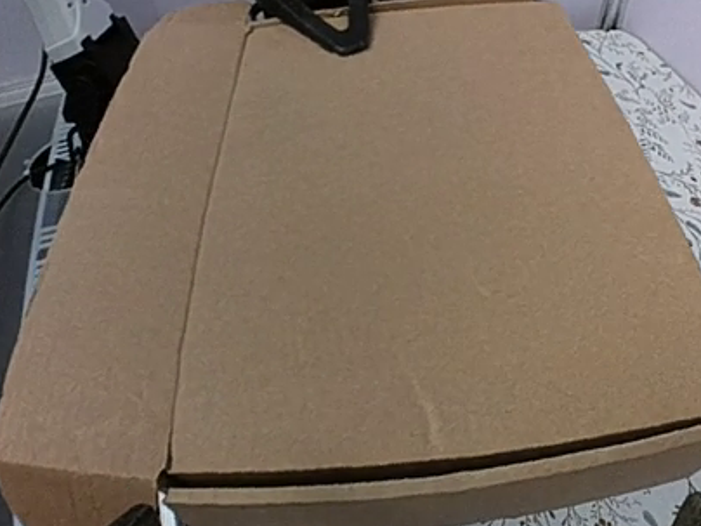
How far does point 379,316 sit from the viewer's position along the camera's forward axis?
0.188m

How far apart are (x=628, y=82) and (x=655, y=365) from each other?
2.323 feet

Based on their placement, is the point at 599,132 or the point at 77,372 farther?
the point at 599,132

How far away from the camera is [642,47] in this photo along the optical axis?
0.817m

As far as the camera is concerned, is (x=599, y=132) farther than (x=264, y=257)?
Yes

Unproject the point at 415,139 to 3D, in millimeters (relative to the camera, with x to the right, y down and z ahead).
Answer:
(27, -51, 239)

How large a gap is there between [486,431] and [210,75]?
21.4 centimetres

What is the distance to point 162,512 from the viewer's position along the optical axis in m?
0.163

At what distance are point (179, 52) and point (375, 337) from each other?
0.666 ft

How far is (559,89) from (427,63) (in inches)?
2.56

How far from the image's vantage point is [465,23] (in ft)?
0.970

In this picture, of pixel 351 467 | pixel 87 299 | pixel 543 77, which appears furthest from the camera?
pixel 543 77

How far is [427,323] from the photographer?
7.28 inches

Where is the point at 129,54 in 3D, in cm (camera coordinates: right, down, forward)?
(-21.8, -19.8, 52.5)

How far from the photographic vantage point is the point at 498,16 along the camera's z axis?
0.297 m

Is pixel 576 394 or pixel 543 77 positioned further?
pixel 543 77

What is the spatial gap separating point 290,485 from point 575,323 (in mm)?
102

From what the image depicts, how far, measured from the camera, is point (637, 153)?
226mm

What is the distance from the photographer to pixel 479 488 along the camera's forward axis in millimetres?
157

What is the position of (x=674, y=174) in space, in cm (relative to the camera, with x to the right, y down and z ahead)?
(37.7, -10.2, 61.4)

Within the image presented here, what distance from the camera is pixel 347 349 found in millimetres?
181

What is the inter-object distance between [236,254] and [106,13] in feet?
1.390

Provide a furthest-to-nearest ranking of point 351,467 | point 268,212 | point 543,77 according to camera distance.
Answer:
point 543,77 → point 268,212 → point 351,467
